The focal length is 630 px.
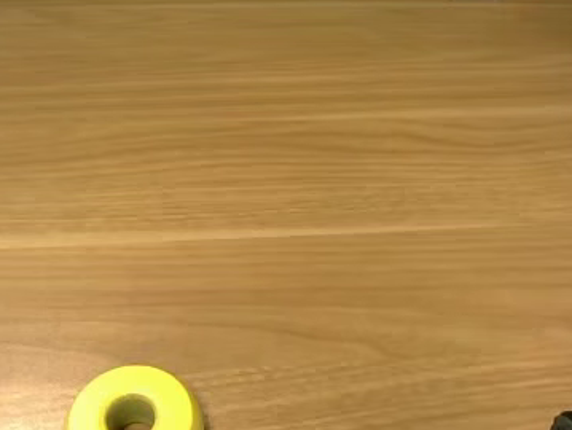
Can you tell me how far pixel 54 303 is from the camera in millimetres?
269

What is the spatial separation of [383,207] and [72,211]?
0.538 feet

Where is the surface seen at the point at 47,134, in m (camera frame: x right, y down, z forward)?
(-0.143, -0.048, 0.366)

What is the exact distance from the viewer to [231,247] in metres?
0.306

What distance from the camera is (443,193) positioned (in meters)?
0.353

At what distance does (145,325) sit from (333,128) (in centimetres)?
19.0

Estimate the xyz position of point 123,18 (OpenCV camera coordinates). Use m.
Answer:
(-0.131, -0.158, 0.497)

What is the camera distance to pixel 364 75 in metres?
0.452

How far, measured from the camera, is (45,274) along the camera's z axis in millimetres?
281

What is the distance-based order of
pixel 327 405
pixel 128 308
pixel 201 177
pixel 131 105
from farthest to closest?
pixel 131 105 → pixel 201 177 → pixel 128 308 → pixel 327 405

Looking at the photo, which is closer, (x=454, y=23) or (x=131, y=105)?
(x=131, y=105)

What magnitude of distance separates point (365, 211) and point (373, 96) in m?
0.124

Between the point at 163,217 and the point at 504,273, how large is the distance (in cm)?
17.1

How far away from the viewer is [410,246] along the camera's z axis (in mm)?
318

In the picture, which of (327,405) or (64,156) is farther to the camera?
(64,156)

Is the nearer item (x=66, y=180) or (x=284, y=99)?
(x=66, y=180)

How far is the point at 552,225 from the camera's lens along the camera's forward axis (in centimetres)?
34.0

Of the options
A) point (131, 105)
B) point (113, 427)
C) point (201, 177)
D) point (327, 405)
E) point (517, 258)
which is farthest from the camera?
point (131, 105)

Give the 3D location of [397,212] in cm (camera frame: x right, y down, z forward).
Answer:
(5.9, -0.1, 33.7)

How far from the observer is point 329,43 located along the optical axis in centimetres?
48.7

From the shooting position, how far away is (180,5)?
523mm

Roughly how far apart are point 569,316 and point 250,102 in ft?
0.750

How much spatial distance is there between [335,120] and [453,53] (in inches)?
5.66
